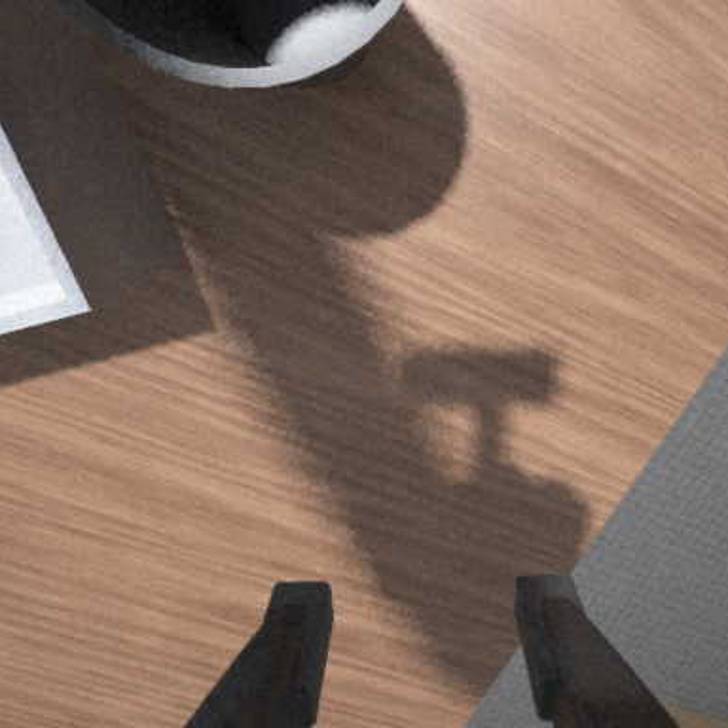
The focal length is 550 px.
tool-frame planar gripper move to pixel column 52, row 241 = left: 9.3 cm / up: 5.7 cm
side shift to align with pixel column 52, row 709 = left: 19.3 cm
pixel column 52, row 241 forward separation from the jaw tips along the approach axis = 6.1 cm
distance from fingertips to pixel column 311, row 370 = 14.5 cm
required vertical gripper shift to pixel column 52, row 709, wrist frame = down: 19.6 cm
